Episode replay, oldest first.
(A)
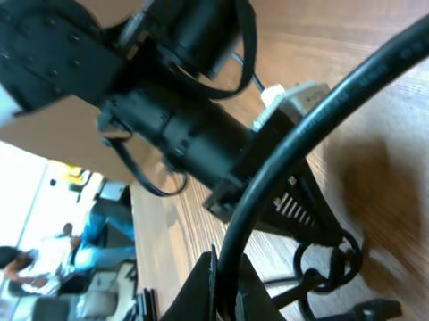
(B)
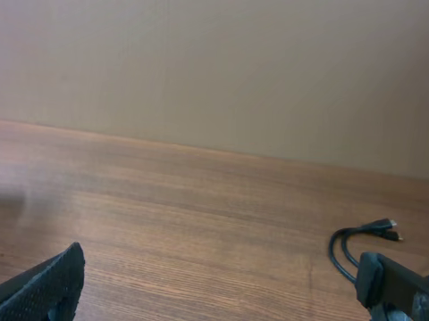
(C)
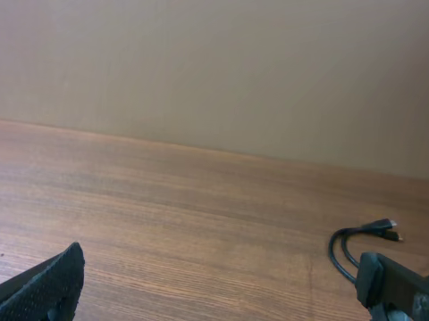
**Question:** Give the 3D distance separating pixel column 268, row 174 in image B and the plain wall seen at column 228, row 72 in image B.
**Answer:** 21.8 cm

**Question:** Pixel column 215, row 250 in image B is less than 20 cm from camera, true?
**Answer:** no

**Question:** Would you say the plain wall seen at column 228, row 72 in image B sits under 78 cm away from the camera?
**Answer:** yes

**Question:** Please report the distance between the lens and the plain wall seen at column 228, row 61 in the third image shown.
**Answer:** 57.0 cm

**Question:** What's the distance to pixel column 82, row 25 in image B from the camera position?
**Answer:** 59.2 cm

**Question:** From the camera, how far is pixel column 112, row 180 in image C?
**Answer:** 49.5 cm

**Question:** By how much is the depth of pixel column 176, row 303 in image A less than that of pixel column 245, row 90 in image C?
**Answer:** 52.5 cm

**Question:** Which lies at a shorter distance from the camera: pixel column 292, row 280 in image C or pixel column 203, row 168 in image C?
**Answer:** pixel column 292, row 280 in image C

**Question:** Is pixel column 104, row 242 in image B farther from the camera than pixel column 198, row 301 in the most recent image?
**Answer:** yes

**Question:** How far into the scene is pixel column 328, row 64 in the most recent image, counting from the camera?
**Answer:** 53.9 cm

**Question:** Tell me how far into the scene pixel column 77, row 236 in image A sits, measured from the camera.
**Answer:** 219.7 cm

